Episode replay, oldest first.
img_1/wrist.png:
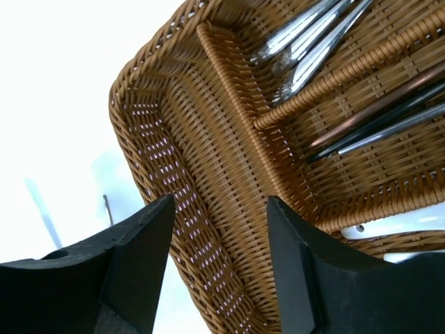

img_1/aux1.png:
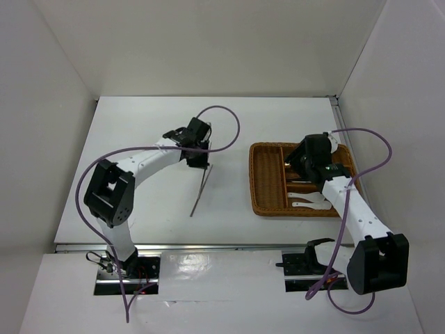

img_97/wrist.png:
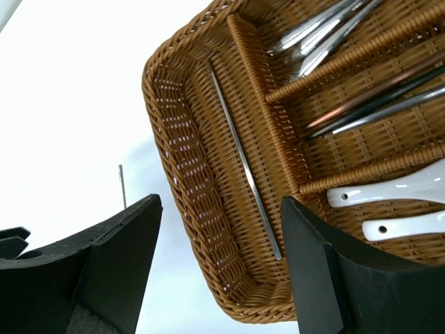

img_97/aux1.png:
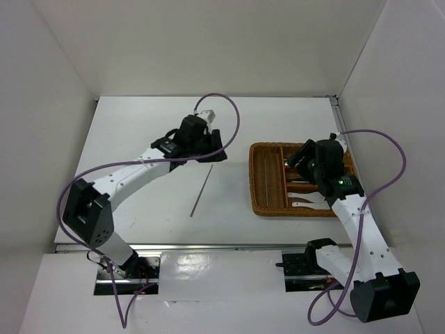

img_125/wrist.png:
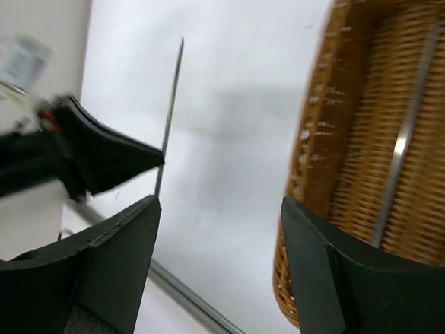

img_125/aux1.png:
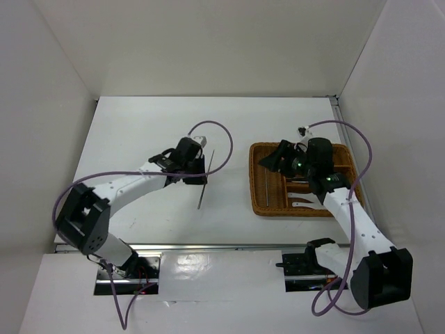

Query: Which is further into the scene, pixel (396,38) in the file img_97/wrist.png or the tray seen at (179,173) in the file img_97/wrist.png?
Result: the tray seen at (179,173) in the file img_97/wrist.png
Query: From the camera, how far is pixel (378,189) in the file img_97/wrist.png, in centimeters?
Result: roughly 24.5cm
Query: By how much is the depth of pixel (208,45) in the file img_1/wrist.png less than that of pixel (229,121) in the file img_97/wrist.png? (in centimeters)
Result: 11.7cm
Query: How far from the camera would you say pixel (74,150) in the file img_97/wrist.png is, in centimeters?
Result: roughly 51.5cm
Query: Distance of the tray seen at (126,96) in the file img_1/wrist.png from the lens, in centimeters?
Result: roughly 27.6cm
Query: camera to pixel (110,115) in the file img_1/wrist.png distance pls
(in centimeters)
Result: roughly 27.8cm
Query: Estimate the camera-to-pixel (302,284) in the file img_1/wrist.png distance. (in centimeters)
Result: roughly 7.4cm
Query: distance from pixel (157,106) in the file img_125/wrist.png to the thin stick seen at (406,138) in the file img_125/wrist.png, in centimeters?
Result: roughly 38.9cm
